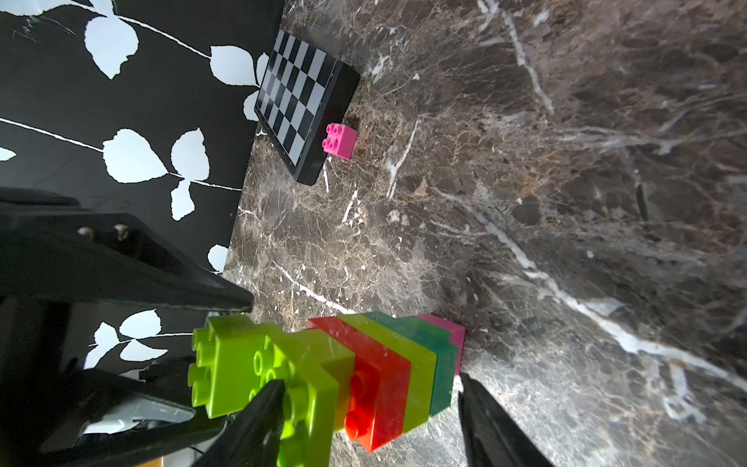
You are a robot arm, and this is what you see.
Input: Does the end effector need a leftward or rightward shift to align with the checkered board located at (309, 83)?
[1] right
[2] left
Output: 2
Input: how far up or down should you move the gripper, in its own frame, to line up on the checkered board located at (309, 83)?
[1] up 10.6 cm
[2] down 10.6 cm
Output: 1
